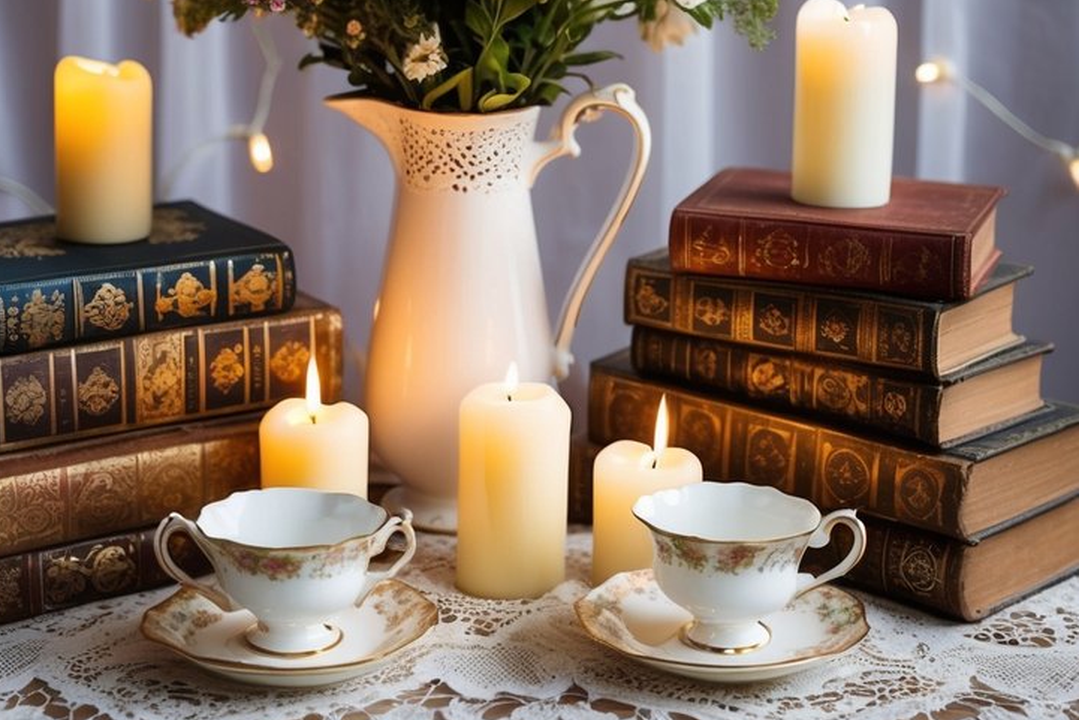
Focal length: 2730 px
Q1. The brown leather book @ <105, 377> or the point at <951, 83>, which one's closer?
A1. brown leather book @ <105, 377>

Q2. dist the brown leather book @ <105, 377> to the gold rimmed saucer @ <283, 669>? I need it in m.
A2. 0.2

Q3. Tell me the distance from the viewpoint to the red leather book @ <837, 240>. I need it in m.
A3. 1.3

Q4. How far off is the gold rimmed saucer @ <283, 669> from whoever took this picture? I need it in m.
A4. 1.2

Q5. Depth estimate for the white ceramic pitcher @ <466, 274>, please. I need it in m.
A5. 1.4

Q6. what depth is the dark blue book @ <95, 280> at
I need it in m.
A6. 1.3

Q7. Find the distance between the point at <934, 527> and the camera. I need it in m.
A7. 1.3

